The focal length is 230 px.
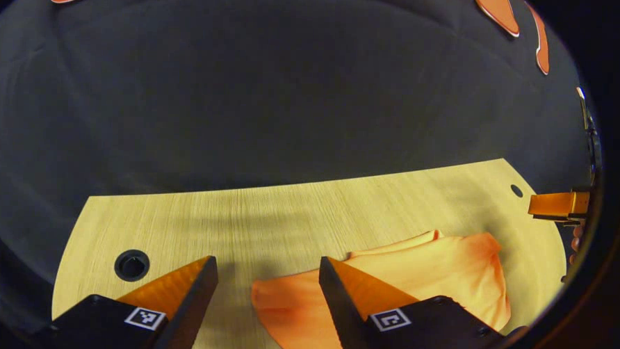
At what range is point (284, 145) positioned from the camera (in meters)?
0.300

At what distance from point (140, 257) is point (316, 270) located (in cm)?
23.9

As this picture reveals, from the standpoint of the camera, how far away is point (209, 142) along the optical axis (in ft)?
0.867

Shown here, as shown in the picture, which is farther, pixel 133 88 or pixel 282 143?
pixel 282 143

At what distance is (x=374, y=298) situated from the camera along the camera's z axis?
0.295ft

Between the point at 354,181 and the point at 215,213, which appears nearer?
the point at 215,213

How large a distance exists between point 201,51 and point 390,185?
395 millimetres

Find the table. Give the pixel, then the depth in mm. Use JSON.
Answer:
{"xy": [268, 222], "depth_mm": 313}

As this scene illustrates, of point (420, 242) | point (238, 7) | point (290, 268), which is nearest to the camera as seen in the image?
point (238, 7)

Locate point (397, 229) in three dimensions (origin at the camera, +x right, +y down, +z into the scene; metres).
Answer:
(0.144, 0.099, 0.329)

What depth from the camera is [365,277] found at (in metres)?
0.113

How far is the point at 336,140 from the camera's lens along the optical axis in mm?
314

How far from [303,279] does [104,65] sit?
1.229 ft

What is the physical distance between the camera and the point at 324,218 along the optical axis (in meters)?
0.334

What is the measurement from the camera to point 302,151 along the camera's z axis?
31.7 centimetres

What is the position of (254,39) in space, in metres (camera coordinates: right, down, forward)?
(-0.048, -0.154, 0.179)

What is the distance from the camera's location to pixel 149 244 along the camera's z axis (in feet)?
0.783

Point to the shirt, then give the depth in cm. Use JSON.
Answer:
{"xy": [414, 271], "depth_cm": 25.9}

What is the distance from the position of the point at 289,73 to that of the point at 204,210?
25.5 cm
